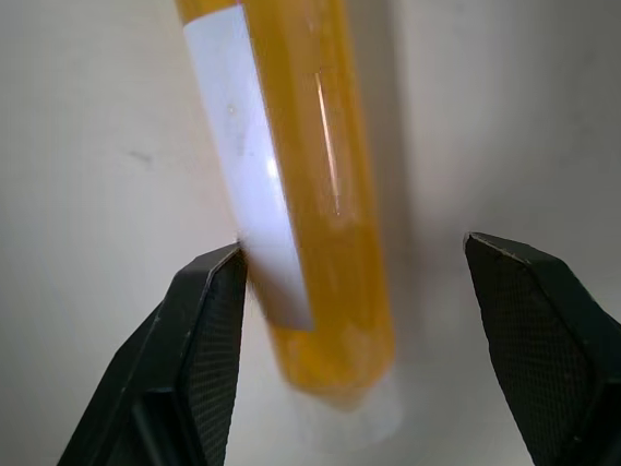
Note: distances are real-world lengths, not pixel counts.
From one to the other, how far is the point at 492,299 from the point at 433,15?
0.061 meters

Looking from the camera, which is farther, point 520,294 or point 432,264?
point 432,264

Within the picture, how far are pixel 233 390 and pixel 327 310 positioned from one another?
0.081 feet

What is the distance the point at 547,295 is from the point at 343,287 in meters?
0.039

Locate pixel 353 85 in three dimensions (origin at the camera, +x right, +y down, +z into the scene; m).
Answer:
(0.008, -0.029, 0.085)

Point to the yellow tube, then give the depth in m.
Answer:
(299, 132), 0.080 m

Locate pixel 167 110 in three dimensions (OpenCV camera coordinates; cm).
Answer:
(-3.0, -2.6, 9.1)

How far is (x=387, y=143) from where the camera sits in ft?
0.320

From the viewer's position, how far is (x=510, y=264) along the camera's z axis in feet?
0.255

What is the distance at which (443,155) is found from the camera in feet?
0.327

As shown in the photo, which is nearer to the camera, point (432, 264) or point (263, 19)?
point (263, 19)

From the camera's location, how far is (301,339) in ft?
0.308

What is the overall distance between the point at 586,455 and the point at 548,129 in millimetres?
70

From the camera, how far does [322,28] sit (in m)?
0.076

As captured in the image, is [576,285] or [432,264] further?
[432,264]

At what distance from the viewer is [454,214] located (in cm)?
10.3

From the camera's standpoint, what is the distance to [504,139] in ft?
0.328

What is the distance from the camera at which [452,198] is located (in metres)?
0.102
